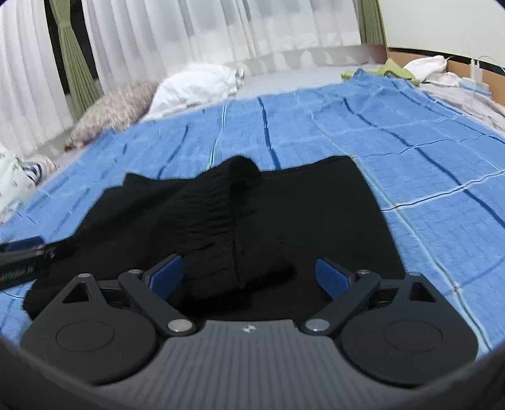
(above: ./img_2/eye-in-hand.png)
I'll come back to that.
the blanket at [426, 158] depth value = 261 mm
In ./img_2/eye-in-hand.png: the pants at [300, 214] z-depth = 198 mm
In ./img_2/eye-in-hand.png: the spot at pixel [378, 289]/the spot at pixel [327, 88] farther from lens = the spot at pixel [327, 88]
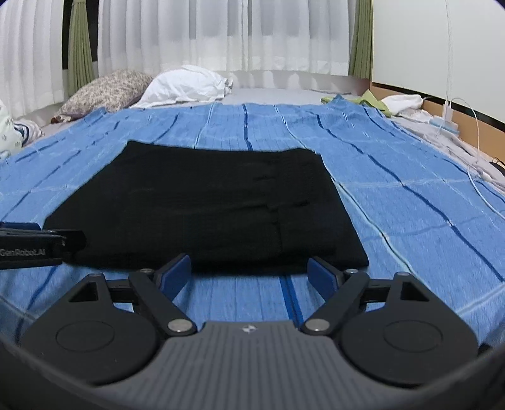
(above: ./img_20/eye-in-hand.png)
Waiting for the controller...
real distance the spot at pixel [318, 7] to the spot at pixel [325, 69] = 525 mm
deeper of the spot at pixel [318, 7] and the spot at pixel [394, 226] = the spot at pixel [318, 7]
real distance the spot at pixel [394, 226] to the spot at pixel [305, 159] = 129 mm
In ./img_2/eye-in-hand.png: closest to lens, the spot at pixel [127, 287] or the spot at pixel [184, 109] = the spot at pixel [127, 287]
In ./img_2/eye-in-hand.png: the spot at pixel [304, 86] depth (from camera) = 866 mm
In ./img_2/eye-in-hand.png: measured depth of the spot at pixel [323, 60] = 1464 mm
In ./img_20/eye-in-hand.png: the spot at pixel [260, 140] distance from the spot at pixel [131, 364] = 462 mm
